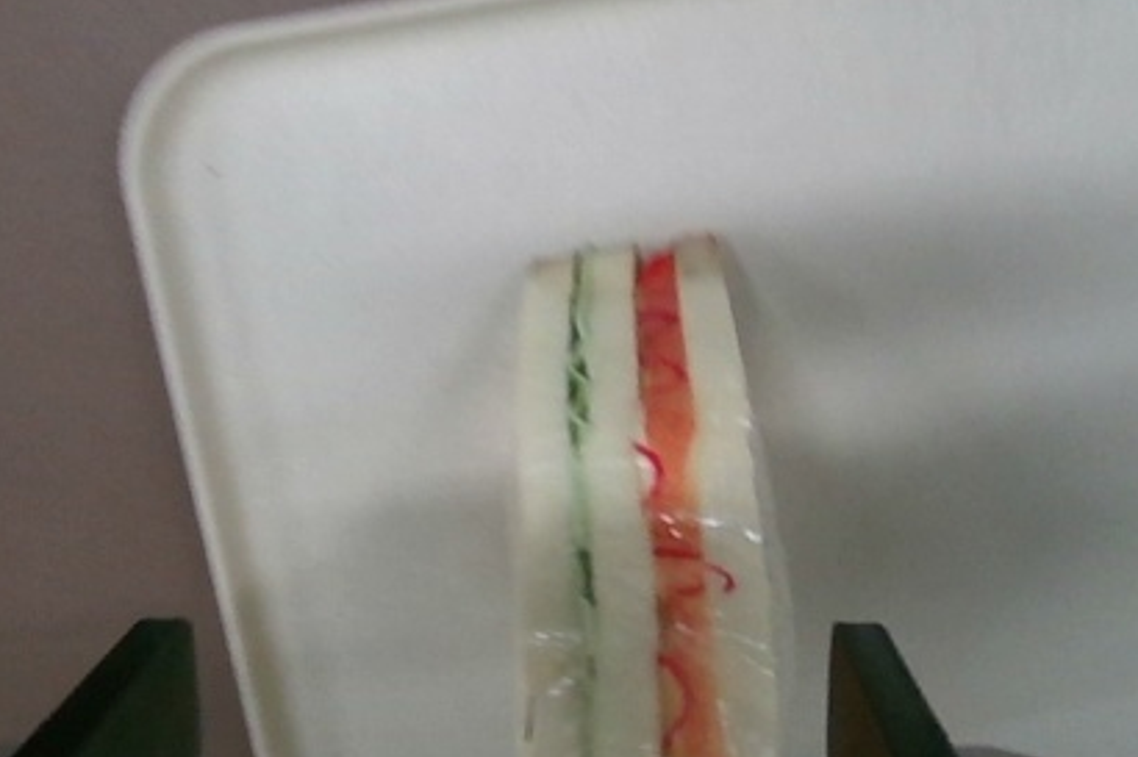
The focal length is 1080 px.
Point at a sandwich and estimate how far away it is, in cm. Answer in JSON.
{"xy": [648, 553], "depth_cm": 21.6}
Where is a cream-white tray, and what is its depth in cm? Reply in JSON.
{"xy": [1092, 306], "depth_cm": 26.7}
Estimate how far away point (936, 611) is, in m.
0.281
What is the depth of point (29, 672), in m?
0.295
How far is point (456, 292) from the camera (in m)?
0.271
